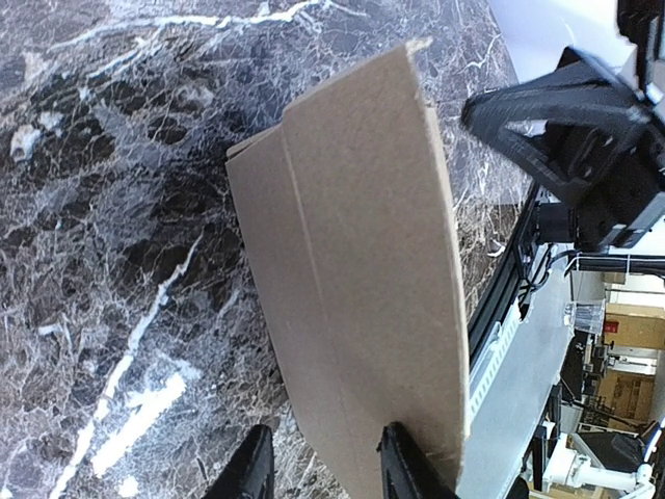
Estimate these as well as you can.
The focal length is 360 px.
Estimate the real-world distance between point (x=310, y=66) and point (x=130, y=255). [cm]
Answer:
approximately 15.9 cm
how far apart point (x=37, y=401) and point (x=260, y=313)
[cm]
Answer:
approximately 12.7 cm
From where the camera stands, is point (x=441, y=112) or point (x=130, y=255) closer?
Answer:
point (x=130, y=255)
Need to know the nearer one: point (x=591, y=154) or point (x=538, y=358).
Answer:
point (x=591, y=154)
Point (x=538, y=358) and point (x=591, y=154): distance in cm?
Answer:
approximately 56.5 cm
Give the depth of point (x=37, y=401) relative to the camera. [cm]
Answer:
approximately 11.5 cm
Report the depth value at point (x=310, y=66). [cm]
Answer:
approximately 21.1 cm
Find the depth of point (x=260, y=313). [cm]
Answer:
approximately 19.3 cm
